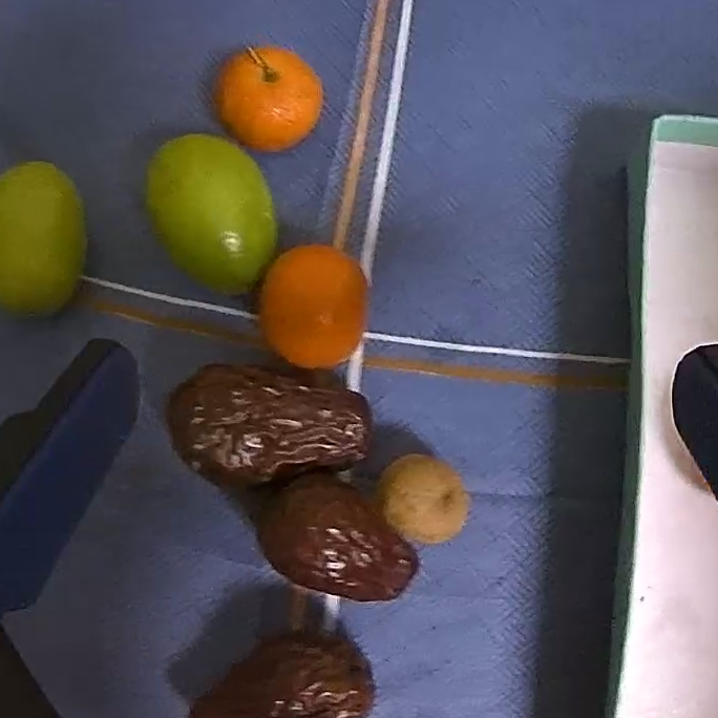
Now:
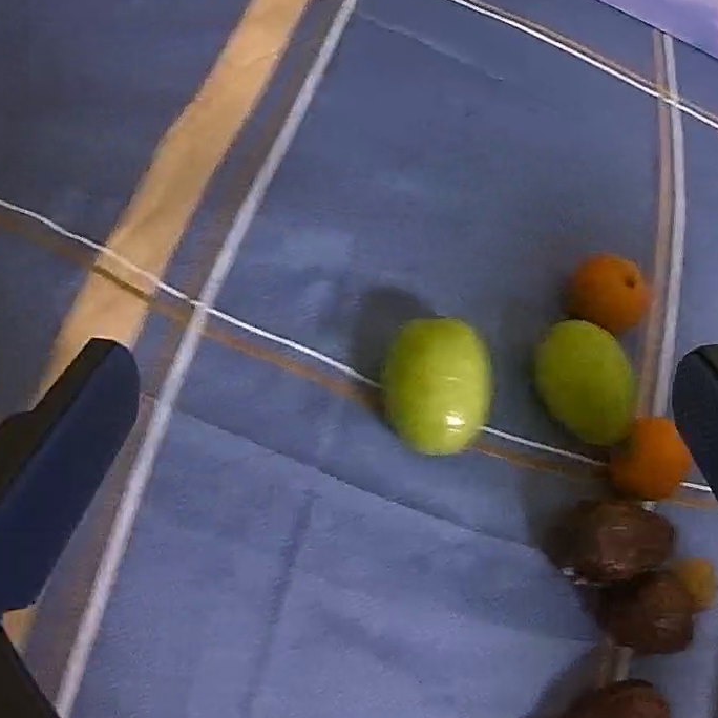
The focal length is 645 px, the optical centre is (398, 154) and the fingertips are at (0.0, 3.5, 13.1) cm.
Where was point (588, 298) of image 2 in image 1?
[221, 105]
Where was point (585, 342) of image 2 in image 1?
[187, 160]
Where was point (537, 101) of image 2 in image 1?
out of view
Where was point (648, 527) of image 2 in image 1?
[298, 405]
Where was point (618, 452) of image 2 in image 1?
[259, 298]
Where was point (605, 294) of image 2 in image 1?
[231, 95]
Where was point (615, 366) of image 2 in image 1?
[231, 184]
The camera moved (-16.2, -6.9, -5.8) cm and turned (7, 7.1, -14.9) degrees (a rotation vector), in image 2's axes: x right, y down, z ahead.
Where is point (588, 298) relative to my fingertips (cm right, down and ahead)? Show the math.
Match in image 1: (221, 105)
Lens distortion: small
Corrected for the turn = (221, 105) rotated by (-7, -7.1, 14.9) degrees = (143, 127)
Parallax in x = 143 − 588 = -445 px
Pixels from centre = 143 − 398 = -255 px
Depth = (focal length × move right − pixels from centre × move ahead) ÷ parallax = (645 × (-16.2) − (-255) × (-5.8)) ÷ (-445) = (-10449 − 1479) ÷ (-445) = -11928 ÷ (-445) = 26.8 cm
Right of the camera ≈ 8.2 cm
Down from the camera ≈ 6.3 cm
From the fingertips = (right, down, depth) − fingertips = (8.2, 6.3, 26.8) − (0.0, 3.5, 13.1) = (8.2, 2.8, 13.7) cm
Is that point where the fingertips would close? no
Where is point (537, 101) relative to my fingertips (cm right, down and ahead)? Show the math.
Match in image 1: out of view, so can't triangulate
Estimated depth ≈ 33.7 cm
Right of the camera = (x − centre x) × depth ÷ focal length = (537 − 398) × 33.7 ÷ 645 = 7.3 cm
Down from the camera = (y − centre y) × depth ÷ focal length = (101 − 154) × 33.7 ÷ 645 = -2.8 cm
From the fingertips = (right, down, depth) − fingertips = (7.3, -2.8, 33.7) − (0.0, 3.5, 13.1) = (7.3, -6.3, 20.6) cm
Is that point where the fingertips would close? no
